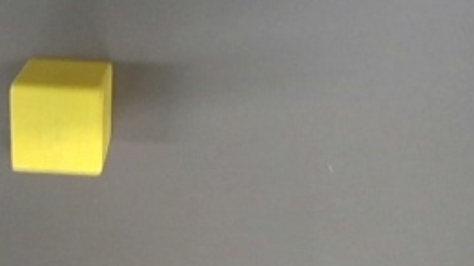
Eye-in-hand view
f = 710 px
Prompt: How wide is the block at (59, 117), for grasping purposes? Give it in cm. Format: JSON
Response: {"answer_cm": 5.4}

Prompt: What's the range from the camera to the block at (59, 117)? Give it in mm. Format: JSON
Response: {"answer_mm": 372}

